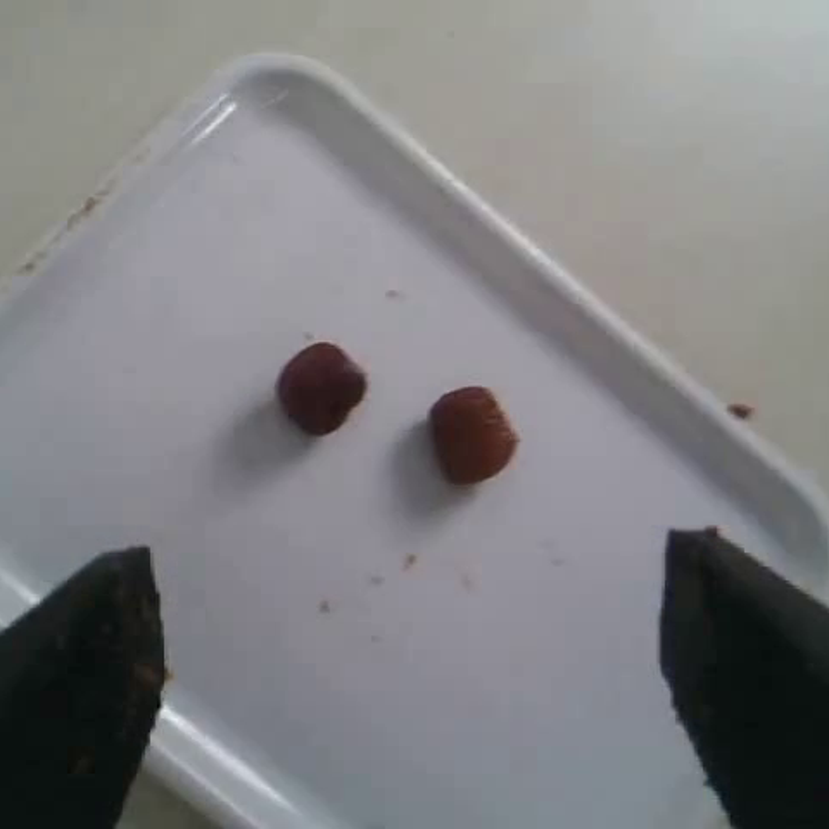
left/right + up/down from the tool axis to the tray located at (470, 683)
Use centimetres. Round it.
Right by 2 centimeters / down by 11 centimeters
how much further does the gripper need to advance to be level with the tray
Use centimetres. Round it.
11 centimeters
